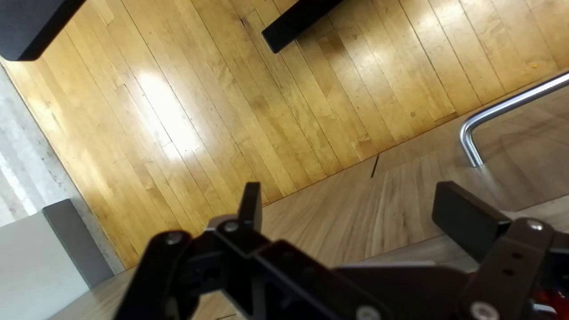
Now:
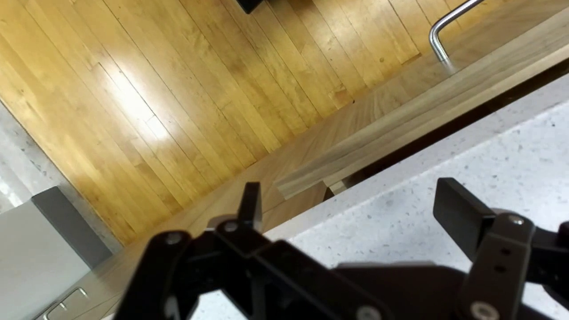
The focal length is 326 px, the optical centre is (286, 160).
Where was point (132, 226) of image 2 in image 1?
[136, 249]
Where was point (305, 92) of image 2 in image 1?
[326, 138]
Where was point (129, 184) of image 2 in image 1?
[138, 206]
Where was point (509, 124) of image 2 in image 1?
out of view
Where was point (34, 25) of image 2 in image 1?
[68, 42]
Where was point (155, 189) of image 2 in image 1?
[163, 215]
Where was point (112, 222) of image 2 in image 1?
[117, 242]
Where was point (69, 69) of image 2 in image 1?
[95, 87]
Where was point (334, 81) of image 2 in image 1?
[358, 129]
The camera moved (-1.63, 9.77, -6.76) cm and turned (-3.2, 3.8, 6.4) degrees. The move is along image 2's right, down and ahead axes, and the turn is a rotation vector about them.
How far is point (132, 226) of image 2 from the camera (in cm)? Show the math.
Same point in image 1: (136, 249)
Lens distortion: small
With the camera's turn undone = (136, 249) rotated by (3.2, -3.8, -6.4) degrees = (122, 250)
Disparity in y = 250 - 226 = 24 px
Pixels from centre = 250 - 160 = 90 px
Depth = (focal length * move down - pixels from centre * move ahead) / disparity = (326 * 9.77 - 90 * (-6.76)) / 24 = (3185.02 - (-608.4)) / 24 = 3793.42 / 24 = 158.1 cm
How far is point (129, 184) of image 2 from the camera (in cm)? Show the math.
Same point in image 1: (138, 206)
Lens distortion: small
With the camera's turn undone = (138, 206) rotated by (3.2, -3.8, -6.4) degrees = (118, 207)
Disparity in y = 207 - 184 = 23 px
Pixels from centre = 207 - 160 = 47 px
Depth = (focal length * move down - pixels from centre * move ahead) / disparity = (326 * 9.77 - 47 * (-6.76)) / 23 = (3185.02 - (-317.72)) / 23 = 3502.74 / 23 = 152.3 cm
